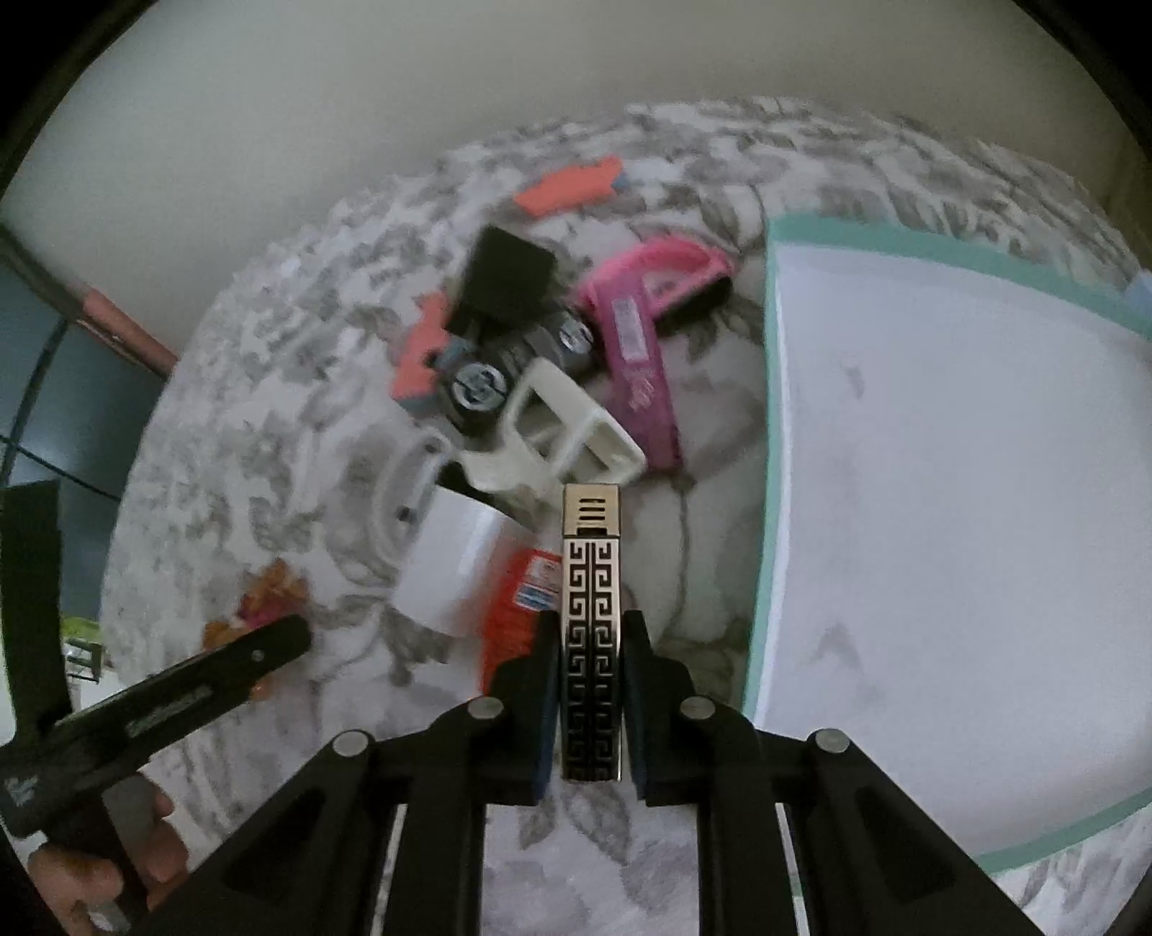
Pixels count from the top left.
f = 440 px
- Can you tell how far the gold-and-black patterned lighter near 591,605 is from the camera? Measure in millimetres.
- Roughly 109 mm.
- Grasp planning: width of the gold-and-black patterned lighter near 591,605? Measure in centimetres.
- About 1.4 cm across.
